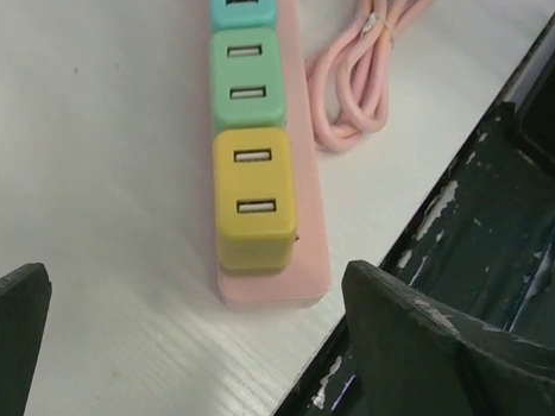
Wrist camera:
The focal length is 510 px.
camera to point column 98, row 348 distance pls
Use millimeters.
Maybe 193 millimeters.
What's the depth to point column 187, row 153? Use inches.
It's 9.5 inches away.
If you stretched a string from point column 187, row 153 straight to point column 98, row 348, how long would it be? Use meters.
approx 0.098 meters
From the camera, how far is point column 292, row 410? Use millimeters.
I'd say 212 millimeters.
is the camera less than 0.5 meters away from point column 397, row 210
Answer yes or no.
Yes
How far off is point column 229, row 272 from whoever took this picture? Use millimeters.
It's 187 millimeters away.
